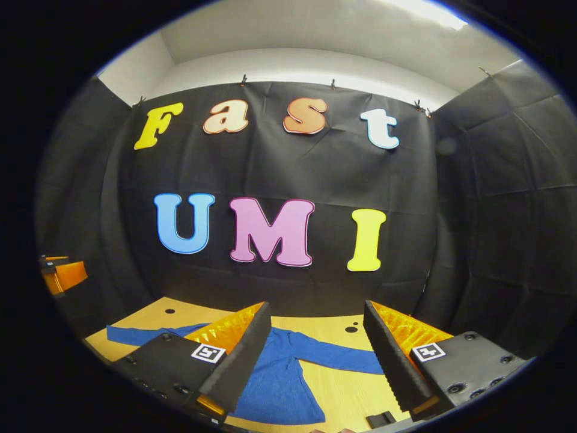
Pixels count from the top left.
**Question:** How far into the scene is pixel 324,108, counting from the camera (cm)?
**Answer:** 86.3 cm or so.

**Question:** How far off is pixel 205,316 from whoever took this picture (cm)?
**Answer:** It's 77.3 cm away.

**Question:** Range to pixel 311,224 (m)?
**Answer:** 0.825 m from the camera.

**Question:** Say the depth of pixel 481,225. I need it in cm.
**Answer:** 53.5 cm from the camera.

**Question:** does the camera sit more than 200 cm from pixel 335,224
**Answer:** No

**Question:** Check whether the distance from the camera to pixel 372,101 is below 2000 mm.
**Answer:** Yes

